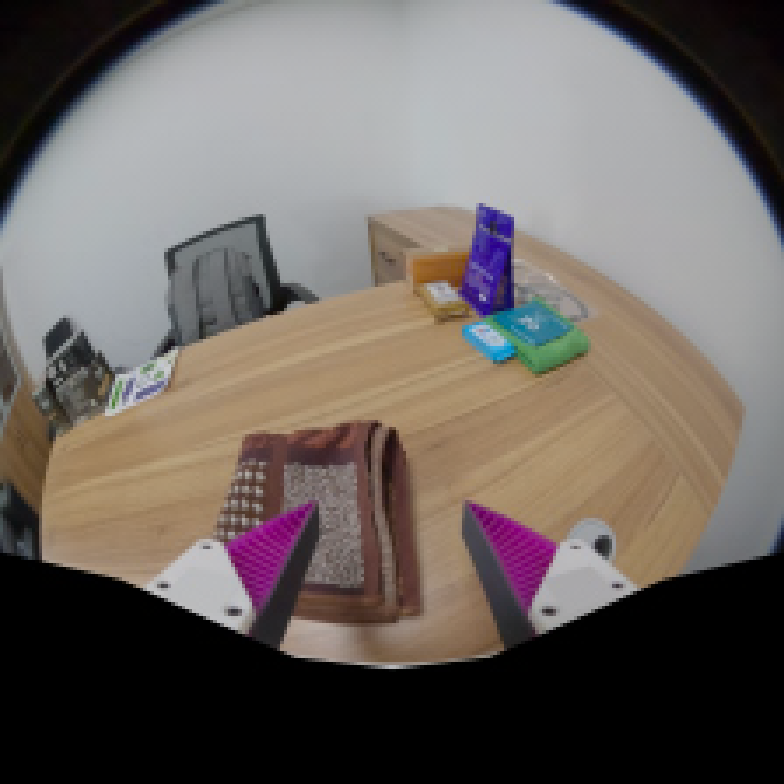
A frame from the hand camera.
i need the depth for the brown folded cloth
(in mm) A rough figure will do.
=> 215 millimeters
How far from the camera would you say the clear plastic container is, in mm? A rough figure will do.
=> 622 millimeters
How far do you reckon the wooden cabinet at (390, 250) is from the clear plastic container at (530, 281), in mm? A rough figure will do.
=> 620 millimeters
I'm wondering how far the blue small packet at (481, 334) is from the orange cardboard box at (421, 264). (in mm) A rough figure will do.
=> 211 millimeters
